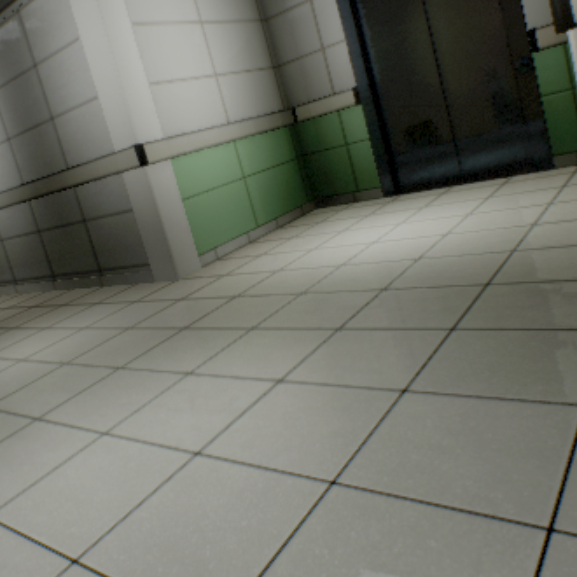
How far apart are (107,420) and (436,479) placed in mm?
1324

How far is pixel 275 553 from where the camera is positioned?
4.49 ft

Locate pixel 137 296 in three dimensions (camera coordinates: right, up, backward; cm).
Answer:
(-122, -5, -433)

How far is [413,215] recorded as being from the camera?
182 inches

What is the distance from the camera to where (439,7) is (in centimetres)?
505

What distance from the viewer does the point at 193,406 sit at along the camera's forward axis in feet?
7.22

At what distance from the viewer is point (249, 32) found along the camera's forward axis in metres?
5.51

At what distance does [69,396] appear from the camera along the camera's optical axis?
2.61 meters

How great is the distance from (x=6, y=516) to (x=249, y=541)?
2.83 feet

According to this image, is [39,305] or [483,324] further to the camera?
[39,305]

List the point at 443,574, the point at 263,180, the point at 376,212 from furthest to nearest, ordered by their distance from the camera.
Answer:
the point at 263,180 → the point at 376,212 → the point at 443,574

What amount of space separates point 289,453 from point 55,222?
14.1ft

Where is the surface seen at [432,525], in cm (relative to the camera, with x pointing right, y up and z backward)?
(30, -51, -136)

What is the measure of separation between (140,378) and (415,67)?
416 cm

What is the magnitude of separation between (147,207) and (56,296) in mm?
1587

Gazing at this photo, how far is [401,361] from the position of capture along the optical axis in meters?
2.18

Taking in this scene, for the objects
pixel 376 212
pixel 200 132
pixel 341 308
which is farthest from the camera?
pixel 376 212

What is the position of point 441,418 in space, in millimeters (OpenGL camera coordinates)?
(424, -366, -1763)

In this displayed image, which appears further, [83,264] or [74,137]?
[83,264]

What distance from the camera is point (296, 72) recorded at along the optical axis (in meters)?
5.83

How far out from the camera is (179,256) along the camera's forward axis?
4.52m

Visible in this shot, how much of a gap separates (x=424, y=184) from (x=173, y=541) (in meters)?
4.86

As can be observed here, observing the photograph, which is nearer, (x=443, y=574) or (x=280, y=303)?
(x=443, y=574)
